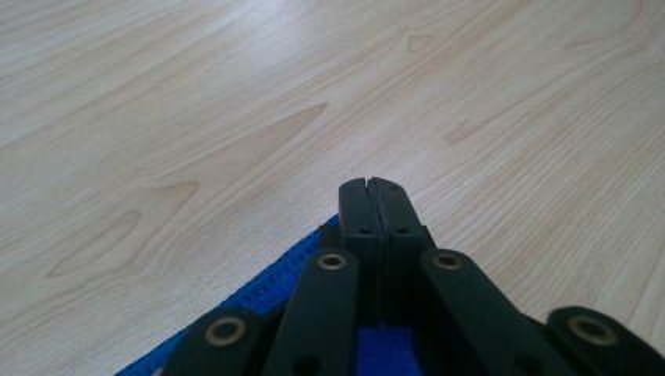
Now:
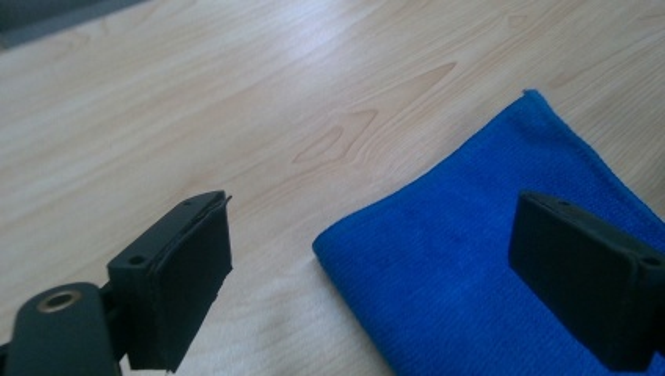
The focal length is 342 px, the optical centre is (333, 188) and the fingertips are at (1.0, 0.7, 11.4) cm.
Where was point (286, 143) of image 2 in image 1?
[45, 241]
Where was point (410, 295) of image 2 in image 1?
out of view
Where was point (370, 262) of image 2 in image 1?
out of view
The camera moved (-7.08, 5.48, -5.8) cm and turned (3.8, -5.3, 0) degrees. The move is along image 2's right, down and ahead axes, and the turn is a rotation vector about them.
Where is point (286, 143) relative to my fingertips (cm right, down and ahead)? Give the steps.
In image 1: (45, 241)
Lens distortion: small
With the camera's turn undone = (45, 241) rotated by (-3.8, 5.3, 0) degrees = (92, 260)
Parallax in x = 92 - 286 = -194 px
Pixels from centre = 92 - 333 = -241 px
Depth = (focal length × move right - pixels from centre × move ahead) / parallax = (342 × (-7.08) - (-241) × (-5.8)) / (-194) = (-2421.36 - 1397.8) / (-194) = -3819.16 / (-194) = 19.7 cm
Right of the camera = (x - centre x) × depth / focal length = (286 - 333) × 19.7 / 342 = -2.7 cm
Down from the camera = (y - centre y) × depth / focal length = (143 - 188) × 19.7 / 342 = -2.6 cm
Offset = (right, down, depth) - fingertips = (-2.7, -2.6, 19.7) - (1.0, 0.7, 11.4) = (-3.7, -3.3, 8.3) cm
Between the fingers? no
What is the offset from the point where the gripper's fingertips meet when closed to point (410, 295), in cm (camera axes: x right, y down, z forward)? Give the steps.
In image 1: out of view, so can't triangulate
Estimated depth ≈ 14.8 cm
Right of the camera = (x - centre x) × depth / focal length = (410 - 333) × 14.8 / 342 = 3.3 cm
Down from the camera = (y - centre y) × depth / focal length = (295 - 188) × 14.8 / 342 = 4.6 cm
Offset = (right, down, depth) - fingertips = (3.3, 4.6, 14.8) - (1.0, 0.7, 11.4) = (2.3, 3.9, 3.4) cm
Between the fingers? no
